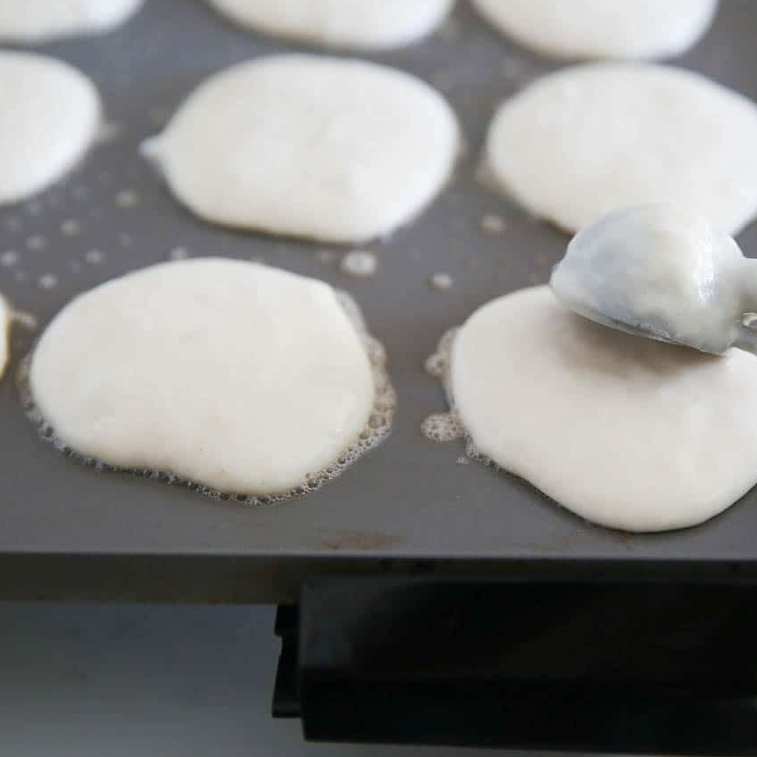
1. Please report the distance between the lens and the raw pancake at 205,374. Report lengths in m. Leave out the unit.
0.441
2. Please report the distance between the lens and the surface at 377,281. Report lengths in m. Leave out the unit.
0.478
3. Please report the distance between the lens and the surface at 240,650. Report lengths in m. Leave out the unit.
0.445
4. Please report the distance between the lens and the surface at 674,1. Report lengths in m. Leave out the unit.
0.566
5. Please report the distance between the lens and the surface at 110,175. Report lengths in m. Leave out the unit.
0.508
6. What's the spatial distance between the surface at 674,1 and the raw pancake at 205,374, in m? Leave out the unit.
0.229
